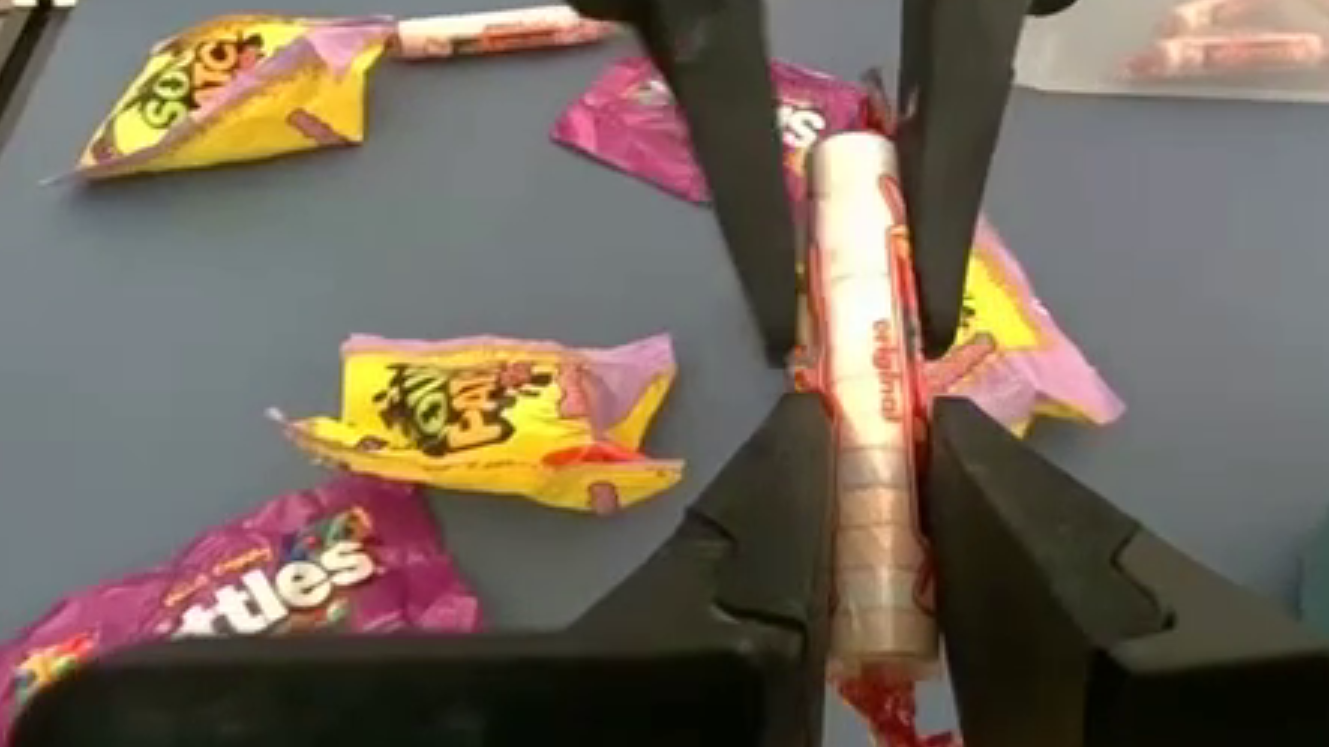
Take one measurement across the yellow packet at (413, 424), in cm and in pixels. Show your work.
Physical size: about 7.5 cm
Endpoints: (283, 424), (649, 424)
Size in pixels = 649 - 283 = 366 px
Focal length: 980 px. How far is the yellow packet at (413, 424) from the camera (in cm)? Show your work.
Depth = focal length * physical size / size in pixels = 980 * 7.5 / 366 = 20.1 cm
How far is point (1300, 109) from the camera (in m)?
0.345
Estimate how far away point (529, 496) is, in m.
0.199
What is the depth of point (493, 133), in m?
0.291
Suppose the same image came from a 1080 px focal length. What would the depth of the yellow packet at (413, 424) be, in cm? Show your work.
Depth = focal length * physical size / size in pixels = 1080 * 7.5 / 366 = 22.1 cm
